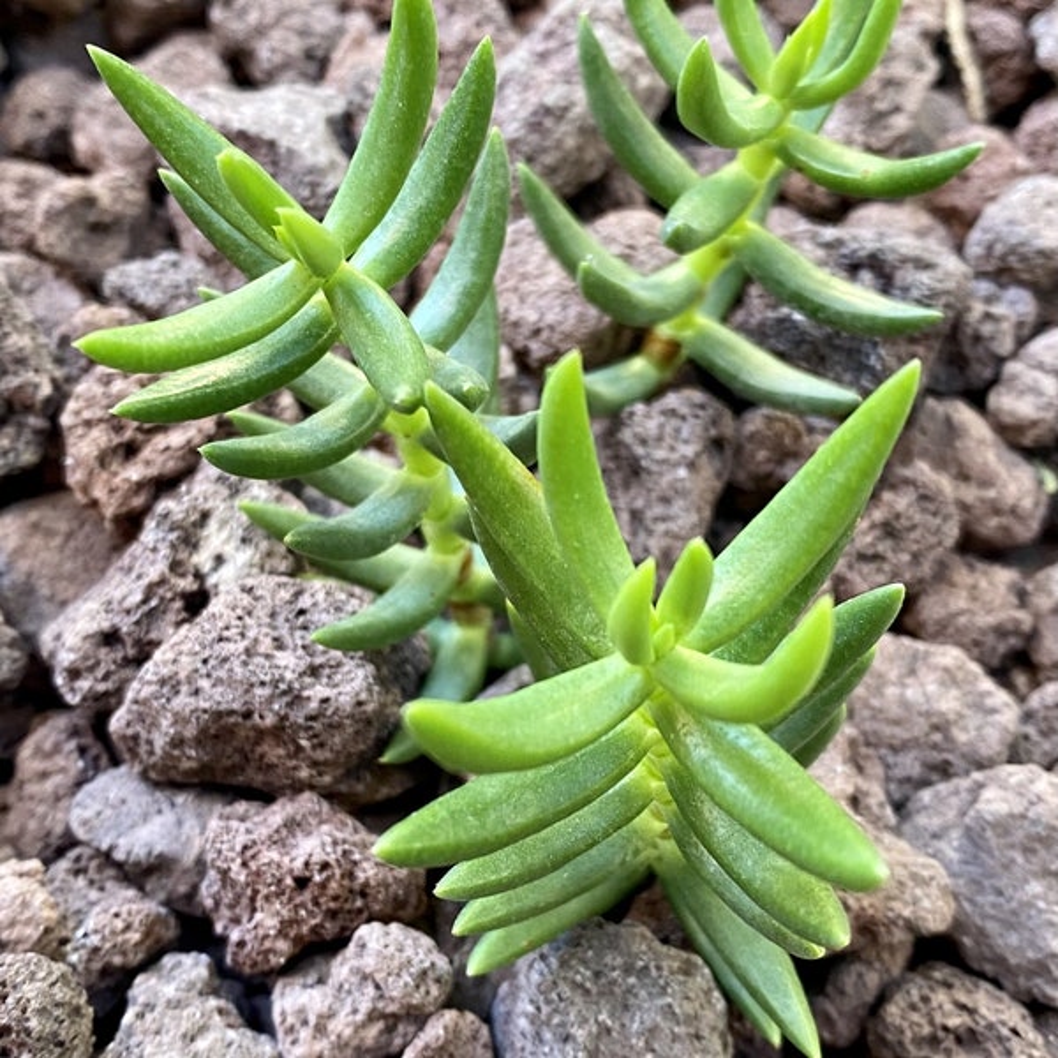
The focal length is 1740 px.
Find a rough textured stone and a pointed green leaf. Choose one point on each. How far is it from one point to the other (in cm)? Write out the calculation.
Rough textured stone: pixel (263, 693), depth ≈ 13.9 cm
Pointed green leaf: pixel (806, 514), depth ≈ 10.9 cm
Difference in the image plane ≈ 4.1 cm
Depth difference = 13.9 - 10.9 = 3.0 cm
Distance = sqrt(difference in the image plane^2 + depth difference^2) = sqrt(4.1^2 + 3.0^2) = 5.1 cm
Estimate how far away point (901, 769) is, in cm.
15.7
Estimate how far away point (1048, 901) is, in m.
0.139
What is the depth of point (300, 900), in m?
0.134
